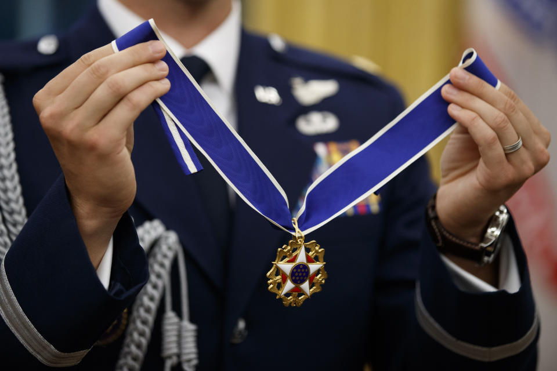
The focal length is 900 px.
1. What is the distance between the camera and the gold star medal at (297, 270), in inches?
It's 31.3 in away.
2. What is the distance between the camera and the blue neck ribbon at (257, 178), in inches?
It's 32.7 in away.
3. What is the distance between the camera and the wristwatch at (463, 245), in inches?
It's 34.8 in away.
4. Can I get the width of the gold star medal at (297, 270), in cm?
I'd estimate 4.9 cm.
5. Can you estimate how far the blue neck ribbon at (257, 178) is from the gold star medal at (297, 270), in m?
It comes to 0.096 m.
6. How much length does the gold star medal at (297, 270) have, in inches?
3.0 in or so.
